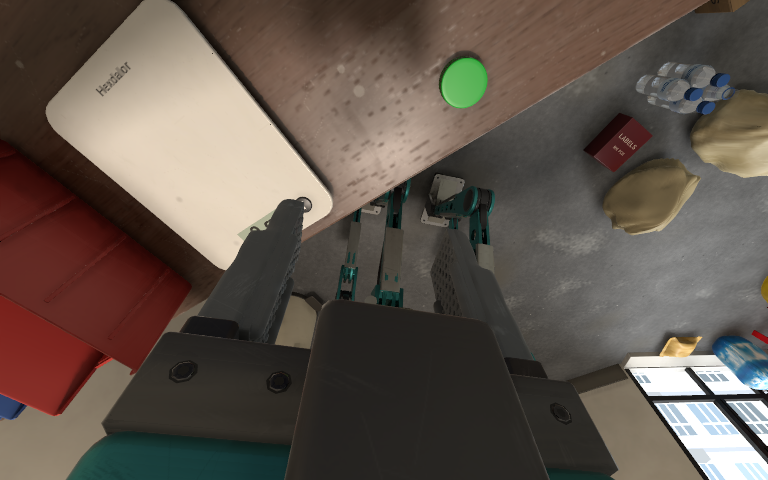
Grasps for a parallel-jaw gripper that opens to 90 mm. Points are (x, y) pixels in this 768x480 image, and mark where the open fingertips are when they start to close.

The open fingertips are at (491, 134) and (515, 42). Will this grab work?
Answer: No

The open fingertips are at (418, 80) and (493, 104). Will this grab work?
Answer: Yes

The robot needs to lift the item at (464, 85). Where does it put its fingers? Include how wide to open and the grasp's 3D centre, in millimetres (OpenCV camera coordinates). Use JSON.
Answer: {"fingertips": [[440, 113], [483, 46]], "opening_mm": 62, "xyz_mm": [68, -141, 287]}

